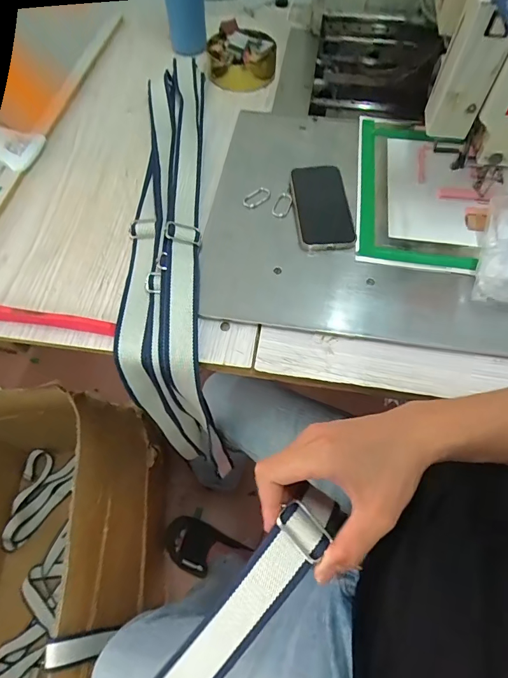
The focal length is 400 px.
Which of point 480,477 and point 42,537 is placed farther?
point 42,537

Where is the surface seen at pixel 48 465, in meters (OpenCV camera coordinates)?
(-0.552, 0.340, 1.084)

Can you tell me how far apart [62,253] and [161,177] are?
0.170 m

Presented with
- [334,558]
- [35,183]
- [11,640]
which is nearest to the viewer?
[334,558]

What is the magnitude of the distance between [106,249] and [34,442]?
0.770 meters

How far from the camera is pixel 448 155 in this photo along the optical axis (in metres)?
0.489

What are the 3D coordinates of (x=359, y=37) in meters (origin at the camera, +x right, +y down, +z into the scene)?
(0.167, -0.477, 0.640)

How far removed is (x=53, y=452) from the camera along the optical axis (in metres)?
1.084

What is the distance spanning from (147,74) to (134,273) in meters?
0.398

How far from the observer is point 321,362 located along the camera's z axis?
445 mm

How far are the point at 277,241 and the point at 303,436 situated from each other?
11.34 inches

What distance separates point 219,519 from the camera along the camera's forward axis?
1076mm

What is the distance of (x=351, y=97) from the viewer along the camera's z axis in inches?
25.75

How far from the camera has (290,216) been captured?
1.745ft

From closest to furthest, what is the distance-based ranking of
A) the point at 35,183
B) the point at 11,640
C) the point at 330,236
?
the point at 330,236 < the point at 35,183 < the point at 11,640

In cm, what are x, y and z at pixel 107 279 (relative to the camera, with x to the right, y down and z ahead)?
(-18.0, -7.3, 49.7)

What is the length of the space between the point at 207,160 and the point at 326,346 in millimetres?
330

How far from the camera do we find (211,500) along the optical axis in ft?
3.521

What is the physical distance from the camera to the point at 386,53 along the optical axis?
0.664 metres

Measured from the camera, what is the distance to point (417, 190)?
0.548 metres

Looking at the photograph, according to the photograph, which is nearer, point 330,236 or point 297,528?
point 297,528

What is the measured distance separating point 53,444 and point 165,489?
0.323 m

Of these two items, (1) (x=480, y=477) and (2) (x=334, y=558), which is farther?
(1) (x=480, y=477)
